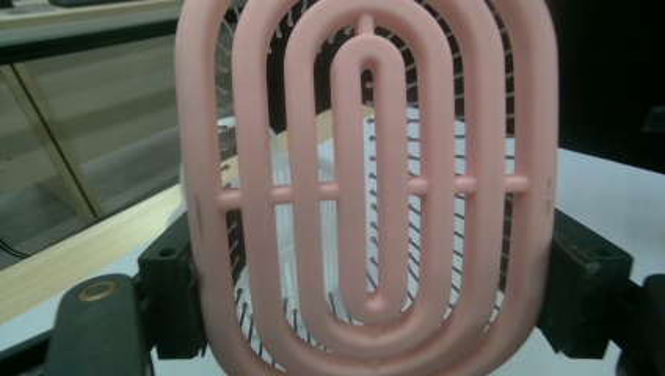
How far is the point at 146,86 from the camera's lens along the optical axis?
1318 mm

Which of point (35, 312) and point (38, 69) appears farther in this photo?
point (38, 69)

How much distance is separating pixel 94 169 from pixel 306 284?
1.547 m

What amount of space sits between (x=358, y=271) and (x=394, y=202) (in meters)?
0.016

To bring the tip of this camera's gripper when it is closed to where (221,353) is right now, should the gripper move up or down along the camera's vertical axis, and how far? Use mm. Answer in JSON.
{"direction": "down", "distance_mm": 29}

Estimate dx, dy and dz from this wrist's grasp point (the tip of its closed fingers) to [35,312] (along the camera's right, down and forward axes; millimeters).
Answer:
(-254, 96, 165)

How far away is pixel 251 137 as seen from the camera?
66mm

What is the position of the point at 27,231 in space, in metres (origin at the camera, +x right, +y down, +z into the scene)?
(-1.183, 0.170, 1.312)

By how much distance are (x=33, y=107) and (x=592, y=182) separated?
1450 millimetres

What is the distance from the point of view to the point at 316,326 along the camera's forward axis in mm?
72

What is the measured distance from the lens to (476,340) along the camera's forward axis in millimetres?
76

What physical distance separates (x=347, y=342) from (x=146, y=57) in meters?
1.489

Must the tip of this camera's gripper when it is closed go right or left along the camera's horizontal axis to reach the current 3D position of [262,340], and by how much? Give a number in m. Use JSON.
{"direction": "left", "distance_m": 0.025}

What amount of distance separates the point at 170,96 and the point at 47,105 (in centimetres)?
41.5

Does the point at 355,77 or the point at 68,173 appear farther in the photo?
the point at 68,173

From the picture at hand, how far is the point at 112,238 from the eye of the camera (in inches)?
14.71

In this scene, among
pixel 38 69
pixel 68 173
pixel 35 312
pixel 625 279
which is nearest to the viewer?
pixel 625 279

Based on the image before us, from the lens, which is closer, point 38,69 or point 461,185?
point 461,185

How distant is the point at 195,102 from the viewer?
6.6cm

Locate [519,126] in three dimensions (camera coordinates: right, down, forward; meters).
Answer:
(0.038, -0.013, 0.069)

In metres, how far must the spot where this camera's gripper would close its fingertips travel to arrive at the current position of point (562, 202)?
0.383

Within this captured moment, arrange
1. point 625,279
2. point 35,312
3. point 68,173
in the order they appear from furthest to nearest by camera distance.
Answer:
point 68,173 → point 35,312 → point 625,279

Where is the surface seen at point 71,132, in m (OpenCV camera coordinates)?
(-0.910, -0.193, 1.179)

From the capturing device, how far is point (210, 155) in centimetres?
6.7

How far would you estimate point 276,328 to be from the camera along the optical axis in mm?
71

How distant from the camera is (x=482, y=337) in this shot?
0.077 m

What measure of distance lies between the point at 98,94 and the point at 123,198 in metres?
0.459
